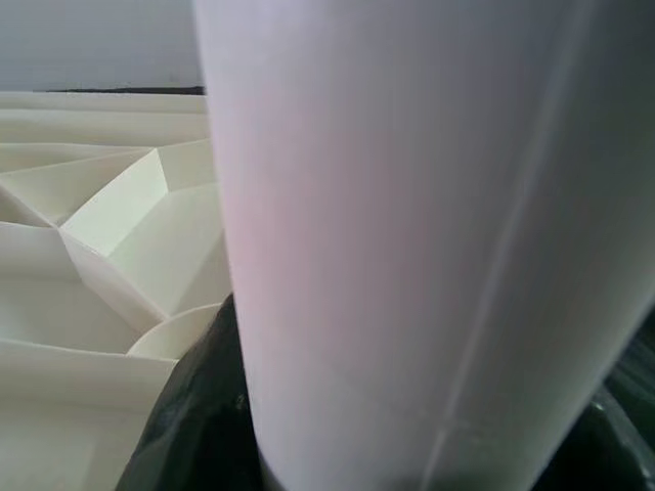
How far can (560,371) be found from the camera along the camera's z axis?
0.057 m

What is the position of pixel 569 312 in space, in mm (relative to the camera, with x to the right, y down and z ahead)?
(30, 9, 51)

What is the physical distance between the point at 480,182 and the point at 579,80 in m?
0.013

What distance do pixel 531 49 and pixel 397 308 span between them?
0.031m

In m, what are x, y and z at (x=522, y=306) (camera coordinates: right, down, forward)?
(0.023, 0.008, 0.049)

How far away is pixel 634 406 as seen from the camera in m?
0.060

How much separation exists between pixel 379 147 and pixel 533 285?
24 mm

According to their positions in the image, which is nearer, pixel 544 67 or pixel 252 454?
pixel 544 67

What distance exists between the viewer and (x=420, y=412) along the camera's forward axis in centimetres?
5.8

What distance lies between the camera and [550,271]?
0.155 ft

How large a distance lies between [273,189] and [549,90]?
0.102 ft

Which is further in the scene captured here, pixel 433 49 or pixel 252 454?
pixel 252 454

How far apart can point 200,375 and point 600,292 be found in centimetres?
5.5

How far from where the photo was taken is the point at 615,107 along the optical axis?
4.0 centimetres

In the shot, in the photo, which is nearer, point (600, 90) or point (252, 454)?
point (600, 90)

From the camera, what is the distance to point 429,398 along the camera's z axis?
0.056 m

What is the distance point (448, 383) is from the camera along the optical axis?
0.180ft

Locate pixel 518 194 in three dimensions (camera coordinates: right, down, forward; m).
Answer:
(0.020, -0.005, 0.043)

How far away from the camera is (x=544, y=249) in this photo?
4.6cm

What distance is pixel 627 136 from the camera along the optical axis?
0.135 feet
